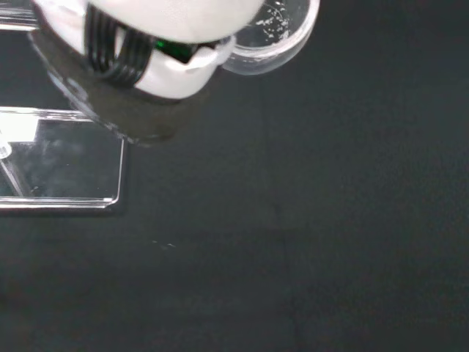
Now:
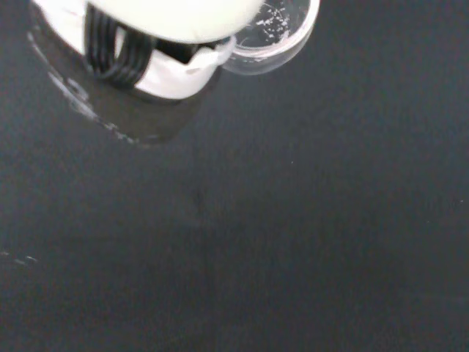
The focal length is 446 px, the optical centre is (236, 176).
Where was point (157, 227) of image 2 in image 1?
[251, 229]
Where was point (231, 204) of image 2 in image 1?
[302, 216]
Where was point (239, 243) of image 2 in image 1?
[308, 243]
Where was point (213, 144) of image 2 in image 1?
[288, 174]
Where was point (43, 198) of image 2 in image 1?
[176, 206]
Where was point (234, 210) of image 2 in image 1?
[304, 220]
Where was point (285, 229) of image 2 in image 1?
[341, 235]
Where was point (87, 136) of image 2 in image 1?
[202, 166]
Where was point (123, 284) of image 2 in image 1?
[231, 265]
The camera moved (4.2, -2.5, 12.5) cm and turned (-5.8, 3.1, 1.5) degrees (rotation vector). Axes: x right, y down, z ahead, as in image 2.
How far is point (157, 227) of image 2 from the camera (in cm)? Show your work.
In image 1: (251, 229)
Lens distortion: small
Corrected for the turn = (251, 229) rotated by (5.8, -3.1, -1.5) degrees = (228, 183)
Shift in x = 228 - 157 = 71 px
Pixels from centre = 228 - 236 = -8 px
Depth = (focal length * move right - pixels from centre * move ahead) / shift = (446 * 4.2 - (-8) * 12.5) / 71 = (1873.2 - (-100)) / 71 = 1973.2 / 71 = 27.8 cm
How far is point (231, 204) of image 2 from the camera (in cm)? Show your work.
In image 1: (302, 216)
Lens distortion: small
Corrected for the turn = (302, 216) rotated by (5.8, -3.1, -1.5) degrees = (278, 169)
Shift in x = 278 - 231 = 47 px
Pixels from centre = 278 - 236 = 42 px
Depth = (focal length * move right - pixels from centre * move ahead) / shift = (446 * 4.2 - 42 * 12.5) / 47 = (1873.2 - 525) / 47 = 1348.2 / 47 = 28.7 cm
